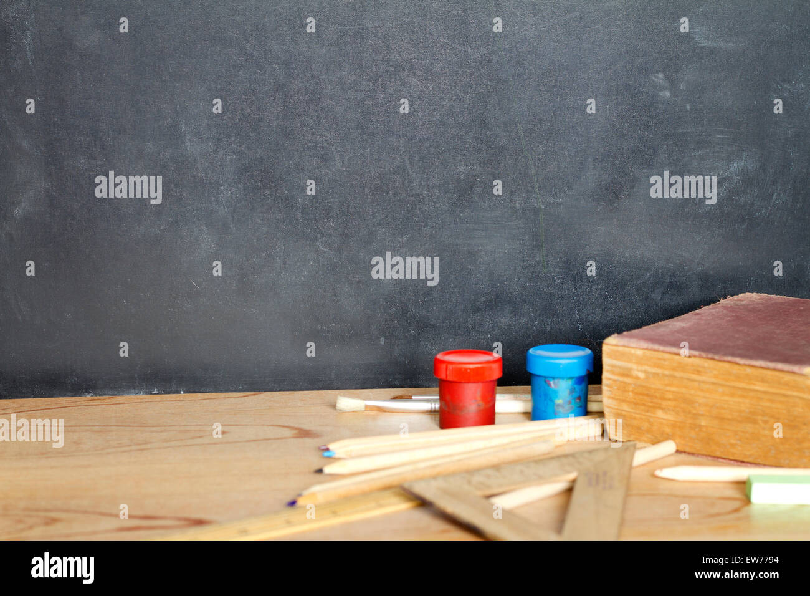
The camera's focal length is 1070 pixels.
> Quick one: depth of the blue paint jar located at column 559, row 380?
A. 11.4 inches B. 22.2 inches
B
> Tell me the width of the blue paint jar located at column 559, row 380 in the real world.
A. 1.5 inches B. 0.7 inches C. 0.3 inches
A
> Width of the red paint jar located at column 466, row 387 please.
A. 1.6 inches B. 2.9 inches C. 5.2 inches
A
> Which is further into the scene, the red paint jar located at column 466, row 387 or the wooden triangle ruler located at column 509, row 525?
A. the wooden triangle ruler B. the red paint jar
B
